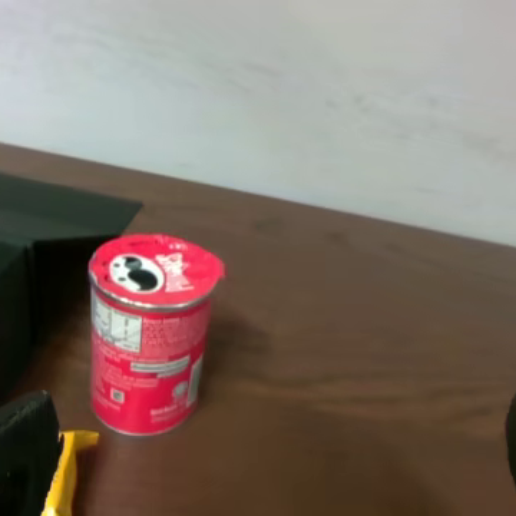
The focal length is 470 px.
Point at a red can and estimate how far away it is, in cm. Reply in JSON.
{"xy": [156, 273], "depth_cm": 25.4}
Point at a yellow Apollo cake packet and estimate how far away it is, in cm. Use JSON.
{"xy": [80, 439], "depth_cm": 24.8}
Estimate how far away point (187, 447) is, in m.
0.28
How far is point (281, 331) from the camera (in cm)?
38.4
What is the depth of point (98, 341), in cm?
25.2
